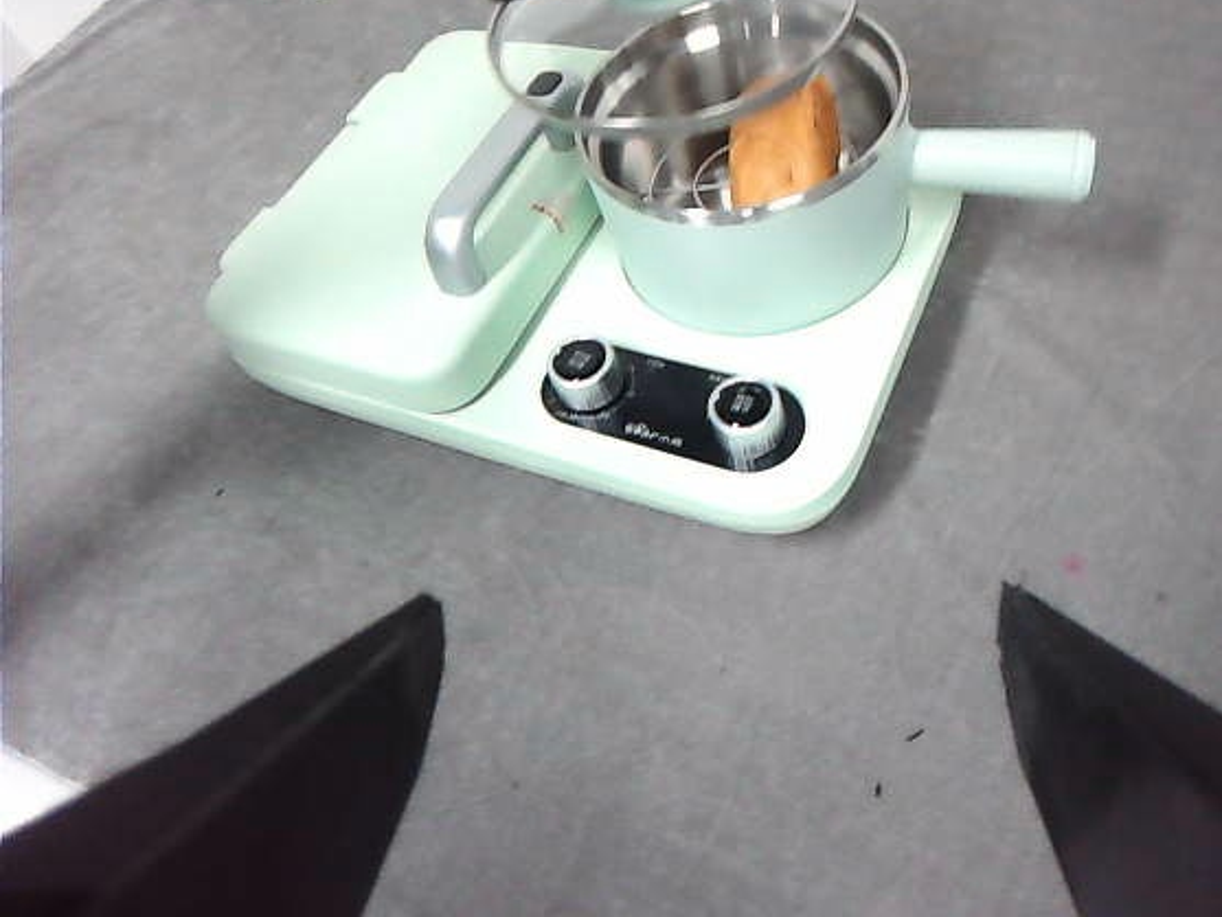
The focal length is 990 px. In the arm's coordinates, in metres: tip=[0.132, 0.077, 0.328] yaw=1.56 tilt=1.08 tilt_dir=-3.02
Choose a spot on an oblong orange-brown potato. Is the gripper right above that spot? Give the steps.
Oblong orange-brown potato: pixel (784, 143)
Going straight down, the gripper lands: below the image
Offset right in the image ≈ -0.011 m
Offset up in the image ≈ 0.320 m
Image right, in the arm's axes = (cos(yaw), sin(yaw)) = (cos(1.56), sin(1.56)) = (0.011, 1.000)
Image up, in the arm's axes = (-sin(yaw), cos(yaw)) = (-1.000, 0.011)
Move = offset right * image right + offset up * image up = -0.011 * (0.011, 1.000) + 0.320 * (-1.000, 0.011) = (-0.320, -0.007) m
New position = tip + move = (0.132, 0.077) + (-0.320, -0.007) = (-0.188, 0.070) m
Length of the move = sqrt((-0.320)^2 + (-0.007)^2) = 0.320 m
Lined up (within 0.02 m)? 0.320 >= 0.02, so no
